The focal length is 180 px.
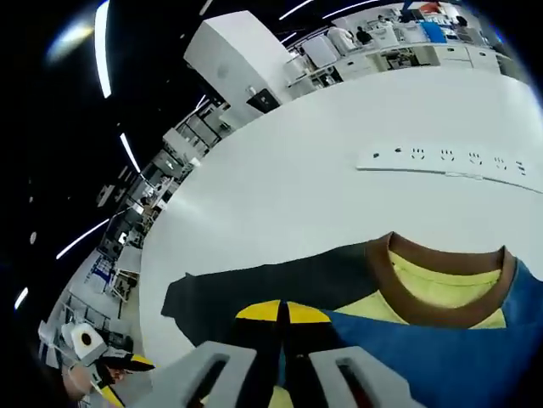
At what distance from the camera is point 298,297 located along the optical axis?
0.537 feet

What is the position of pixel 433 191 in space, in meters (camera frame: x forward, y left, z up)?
(0.137, -0.162, 0.028)

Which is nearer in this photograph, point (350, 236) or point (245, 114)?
point (350, 236)

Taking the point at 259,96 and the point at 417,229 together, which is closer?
the point at 417,229

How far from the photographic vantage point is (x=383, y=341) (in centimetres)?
9.2

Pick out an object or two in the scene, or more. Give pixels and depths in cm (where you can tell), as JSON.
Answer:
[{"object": "white strip", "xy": [450, 161]}, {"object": "blue sleeve", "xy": [425, 358]}, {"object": "desk", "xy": [280, 178], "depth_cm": 33.7}]

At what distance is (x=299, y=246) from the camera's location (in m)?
0.210

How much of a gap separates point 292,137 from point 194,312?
460 millimetres

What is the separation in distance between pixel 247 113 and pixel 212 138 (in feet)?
14.006

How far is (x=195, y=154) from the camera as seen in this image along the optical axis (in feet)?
16.403

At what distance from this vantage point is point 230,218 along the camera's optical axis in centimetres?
36.1

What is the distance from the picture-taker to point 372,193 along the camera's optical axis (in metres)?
0.191

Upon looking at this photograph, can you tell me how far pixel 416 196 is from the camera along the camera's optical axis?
0.492 ft

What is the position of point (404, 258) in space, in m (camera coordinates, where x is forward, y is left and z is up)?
(0.122, -0.103, -0.034)

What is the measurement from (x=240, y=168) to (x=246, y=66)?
2.252m

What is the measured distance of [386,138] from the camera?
0.228 metres

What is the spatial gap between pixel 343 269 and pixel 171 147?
245.17 inches

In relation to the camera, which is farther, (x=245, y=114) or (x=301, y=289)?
(x=245, y=114)
